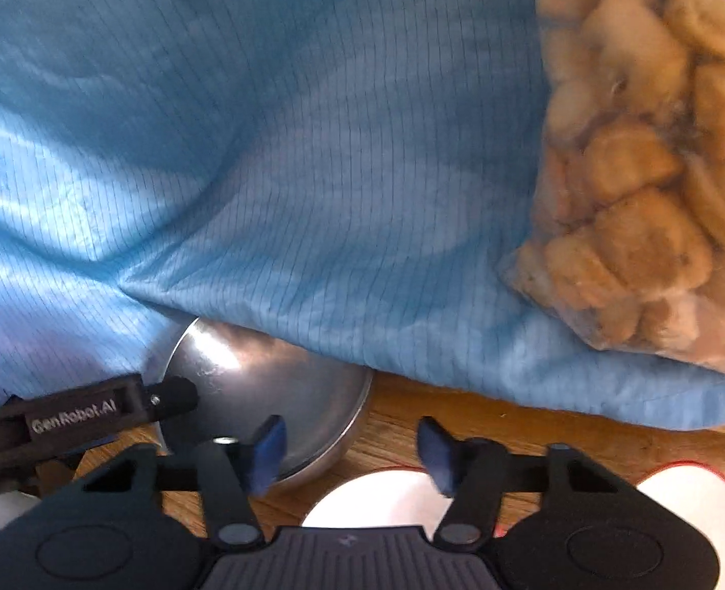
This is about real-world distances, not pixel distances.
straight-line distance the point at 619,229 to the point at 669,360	6 cm
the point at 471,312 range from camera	14 cm
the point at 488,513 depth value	6 cm
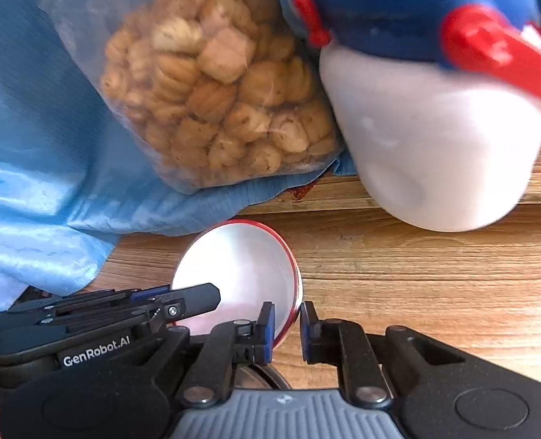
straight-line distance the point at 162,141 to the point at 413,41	17 cm
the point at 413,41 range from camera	7 cm
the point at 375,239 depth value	23 cm
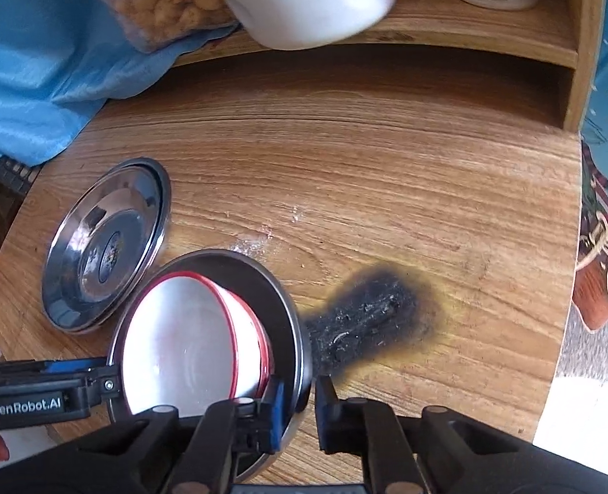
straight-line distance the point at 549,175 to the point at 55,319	39 cm
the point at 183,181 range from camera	31 cm
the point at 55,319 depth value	26 cm
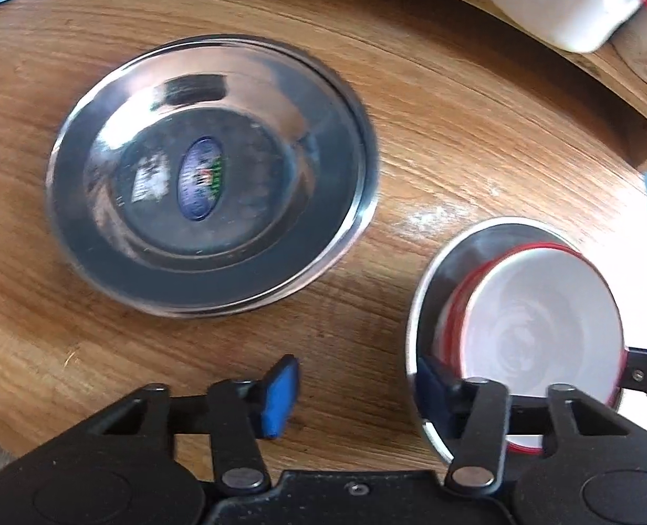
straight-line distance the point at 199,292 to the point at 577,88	39 cm
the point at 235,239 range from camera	18 cm
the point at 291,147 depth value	20 cm
